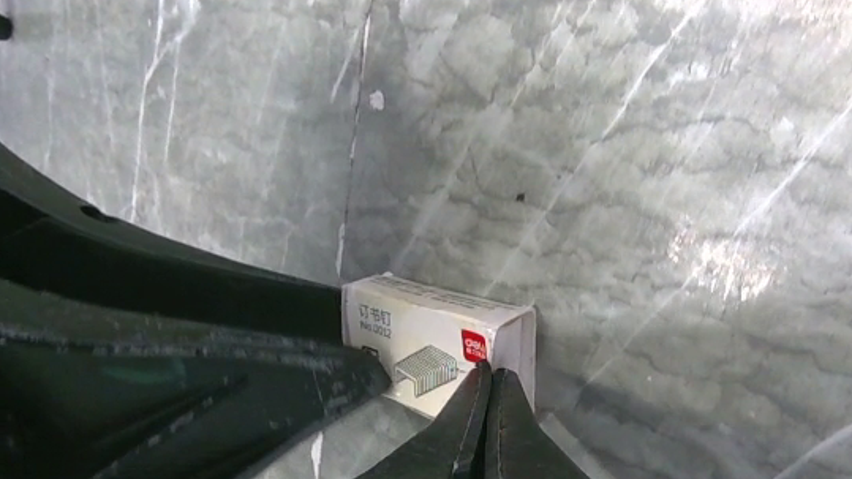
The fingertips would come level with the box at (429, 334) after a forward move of 1.3 centimetres.
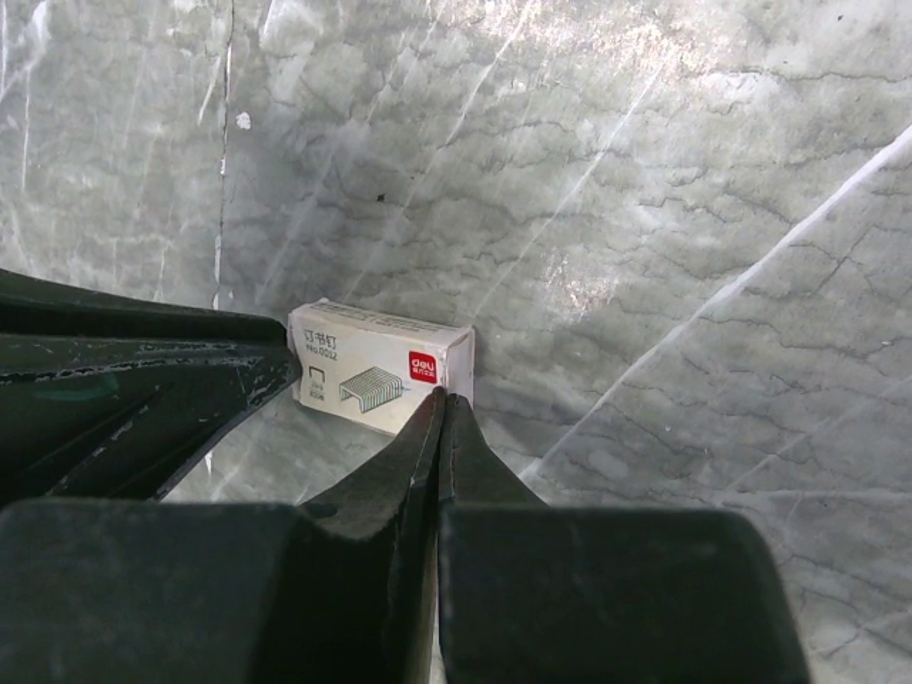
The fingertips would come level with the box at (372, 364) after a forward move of 1.3 centimetres.
